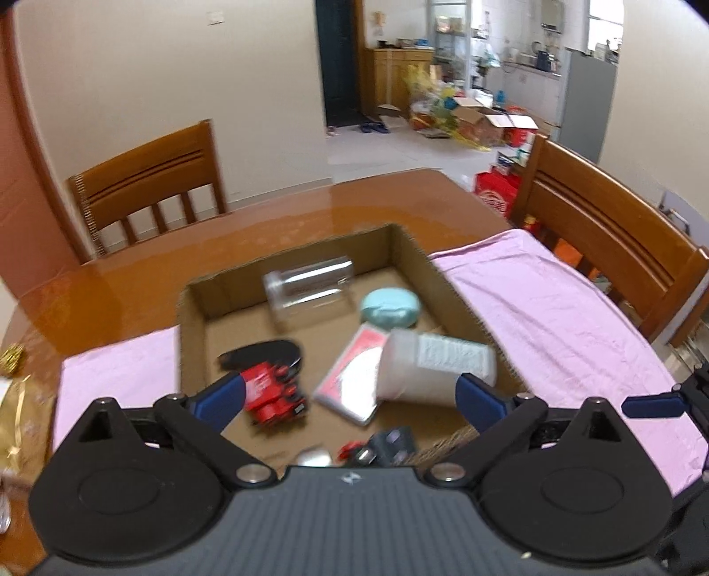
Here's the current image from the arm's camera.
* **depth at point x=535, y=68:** 306.4 cm
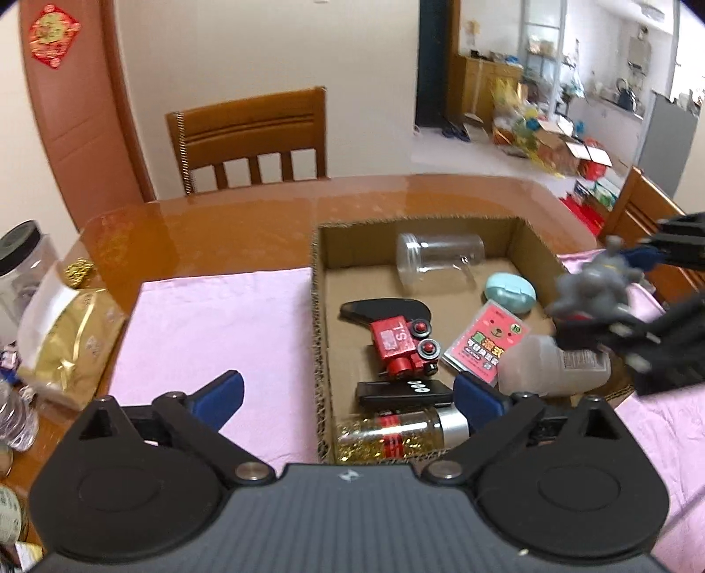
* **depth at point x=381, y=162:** 208.4 cm
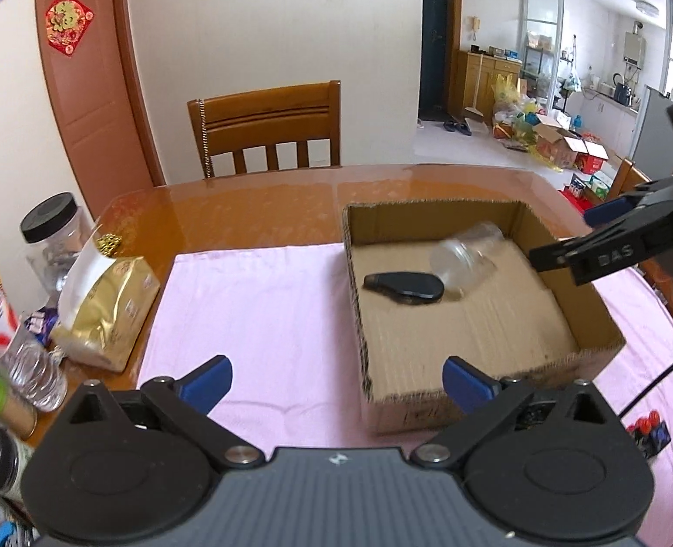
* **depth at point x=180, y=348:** 31.5 cm
